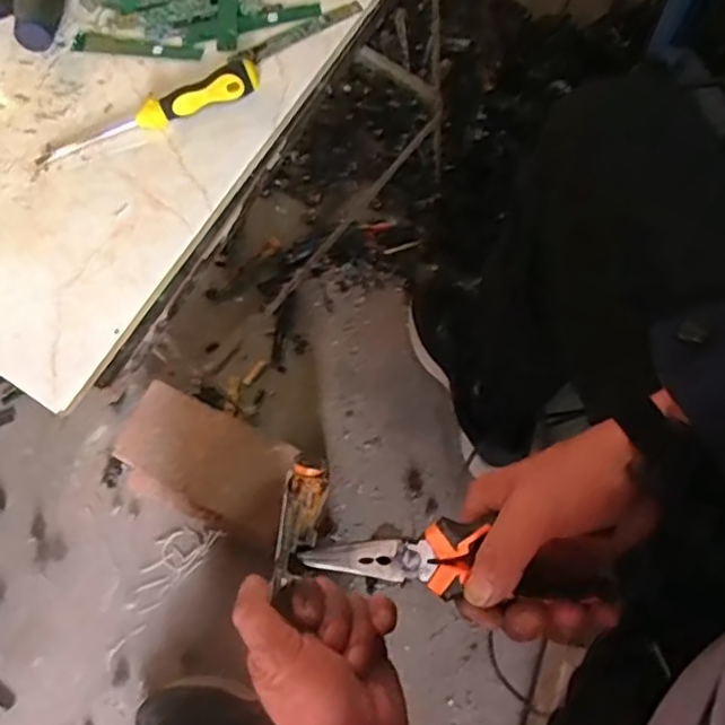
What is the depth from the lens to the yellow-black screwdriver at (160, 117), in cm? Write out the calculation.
Edges: (37, 165), (256, 63)
Actual span across the line of sight ≈ 16.0 cm
Span in the image = √((256 − 37)² + (165 − 63)²) = 242 px
Focal length ≈ 700 px
Distance = focal length × actual span / span in the image = 700 × 16.0 / 242 = 46.3 cm
